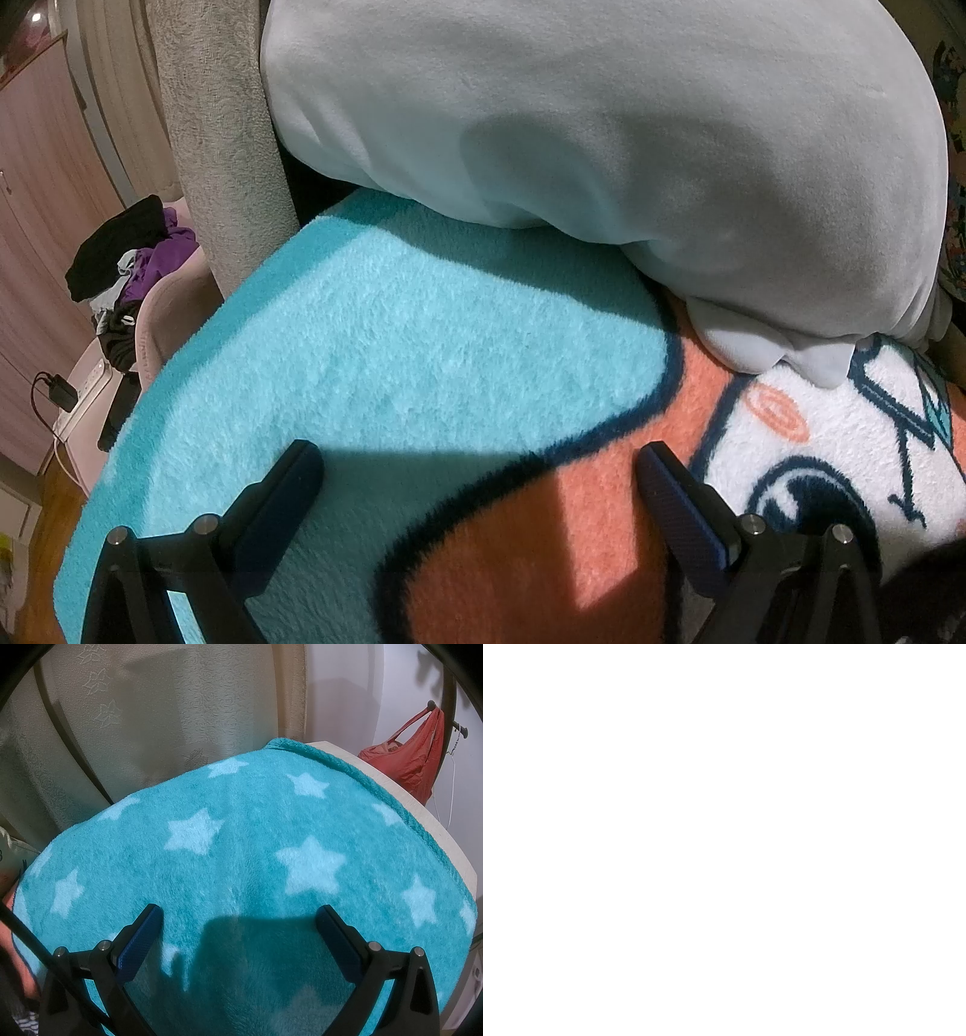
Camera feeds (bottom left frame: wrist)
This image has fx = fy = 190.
How far back from the lens is point x=154, y=759? (Unit: centimetres) Format: JSON -> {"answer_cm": 20.9}
how far away is point x=161, y=951 from the camera in this shot
(Unit: centimetres) Format: JSON -> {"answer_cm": 9.4}
How far off is point x=295, y=919 from whoever took this picture? (Unit: centimetres) Format: JSON -> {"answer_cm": 10.4}
how much farther is point x=175, y=766 compared to point x=370, y=862
(Unit: centimetres) Format: JSON -> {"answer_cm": 11.2}
What's the camera's distance to point x=310, y=697? (Unit: centimetres) Format: JSON -> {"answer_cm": 25.4}
At what distance from the camera does point x=272, y=916 appear? (Unit: centimetres) Format: JSON -> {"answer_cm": 10.7}
